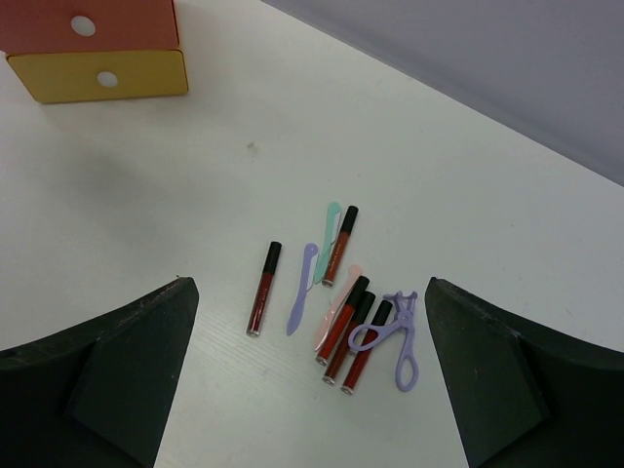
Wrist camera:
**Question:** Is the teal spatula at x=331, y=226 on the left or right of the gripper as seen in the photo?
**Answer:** Right

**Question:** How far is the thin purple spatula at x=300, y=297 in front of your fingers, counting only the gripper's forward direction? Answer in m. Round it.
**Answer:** Approximately 0.13 m

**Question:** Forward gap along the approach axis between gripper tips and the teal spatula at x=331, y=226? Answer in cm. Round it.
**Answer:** Approximately 22 cm

